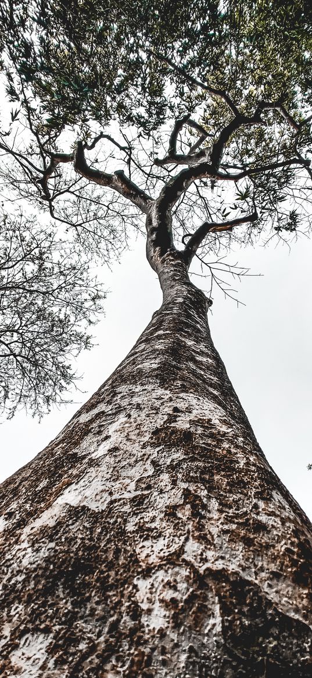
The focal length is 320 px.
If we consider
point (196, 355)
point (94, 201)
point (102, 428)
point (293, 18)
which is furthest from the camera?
point (94, 201)

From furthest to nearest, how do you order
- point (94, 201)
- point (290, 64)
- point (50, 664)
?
point (94, 201) → point (290, 64) → point (50, 664)

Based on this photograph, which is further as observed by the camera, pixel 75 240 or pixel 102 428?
pixel 75 240

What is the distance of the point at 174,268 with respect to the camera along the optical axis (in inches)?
123

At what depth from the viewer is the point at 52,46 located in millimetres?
4086

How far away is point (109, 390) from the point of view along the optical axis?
1416mm

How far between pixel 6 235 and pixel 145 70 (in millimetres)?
3610

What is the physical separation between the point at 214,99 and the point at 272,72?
4.29ft

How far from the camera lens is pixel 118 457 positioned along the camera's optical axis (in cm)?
94

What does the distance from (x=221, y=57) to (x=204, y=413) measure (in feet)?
19.5

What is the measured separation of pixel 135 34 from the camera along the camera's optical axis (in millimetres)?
4496

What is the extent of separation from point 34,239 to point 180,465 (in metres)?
6.21

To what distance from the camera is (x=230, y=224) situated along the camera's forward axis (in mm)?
4117

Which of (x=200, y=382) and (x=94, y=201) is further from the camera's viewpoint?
(x=94, y=201)

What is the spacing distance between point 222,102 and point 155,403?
663 cm

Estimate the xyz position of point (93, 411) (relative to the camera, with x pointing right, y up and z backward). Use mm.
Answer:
(-256, -294, -1302)

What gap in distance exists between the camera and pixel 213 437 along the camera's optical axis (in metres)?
1.03

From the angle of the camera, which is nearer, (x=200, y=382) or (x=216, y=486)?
(x=216, y=486)

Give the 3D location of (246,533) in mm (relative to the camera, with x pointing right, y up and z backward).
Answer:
(197, -426, -700)

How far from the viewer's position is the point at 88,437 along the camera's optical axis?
1.10m

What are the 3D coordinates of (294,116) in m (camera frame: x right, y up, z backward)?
(2.24, 3.60, -5.17)

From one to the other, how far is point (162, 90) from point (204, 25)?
2.94ft

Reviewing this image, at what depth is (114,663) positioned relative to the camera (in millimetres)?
513
